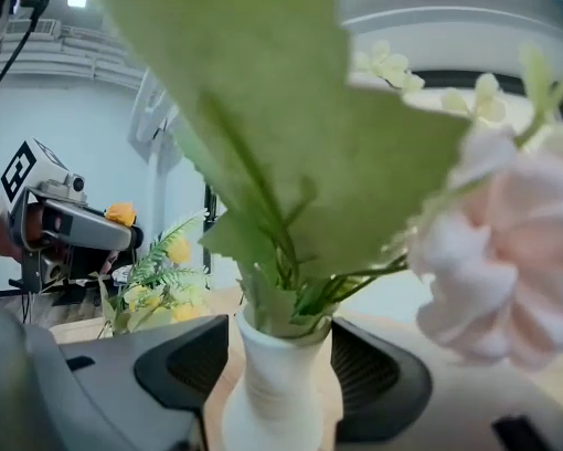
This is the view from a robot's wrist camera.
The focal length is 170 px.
Tell me how far into the scene the spot at pixel (152, 176) sits, measured from the camera. Tell me briefly.
The spot at pixel (152, 176) lies at roughly 5.6 ft from the camera.
Tell me how far into the scene the spot at pixel (168, 174) sits, measured from the camera. Tell me briefly.
The spot at pixel (168, 174) lies at roughly 6.0 ft from the camera.
Tell me how far into the scene the spot at pixel (168, 198) sits, measured from the camera. Tell me briefly.
The spot at pixel (168, 198) lies at roughly 5.9 ft from the camera.
